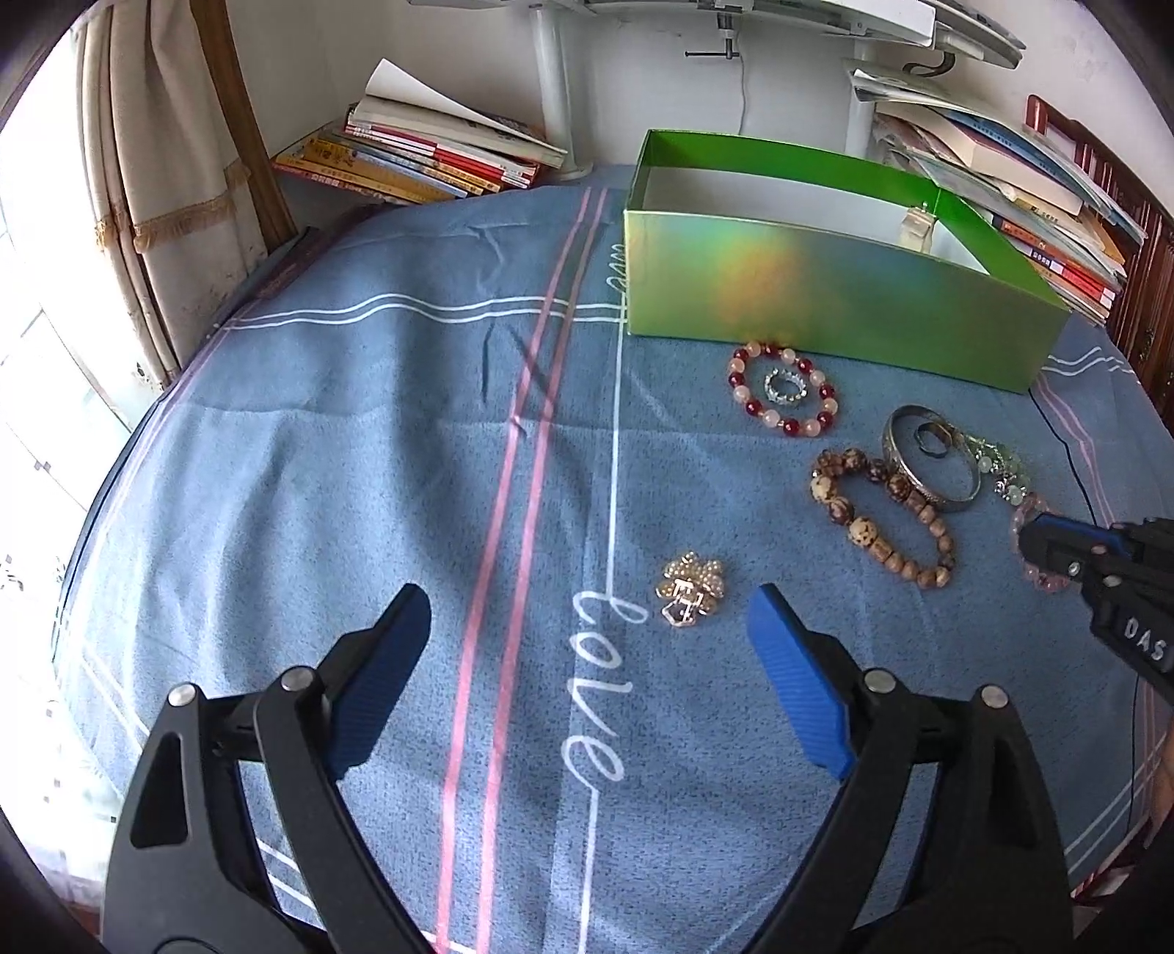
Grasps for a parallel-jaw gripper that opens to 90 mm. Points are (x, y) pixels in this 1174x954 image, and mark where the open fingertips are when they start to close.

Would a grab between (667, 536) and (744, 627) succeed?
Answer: Yes

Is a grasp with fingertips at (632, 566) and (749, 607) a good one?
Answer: Yes

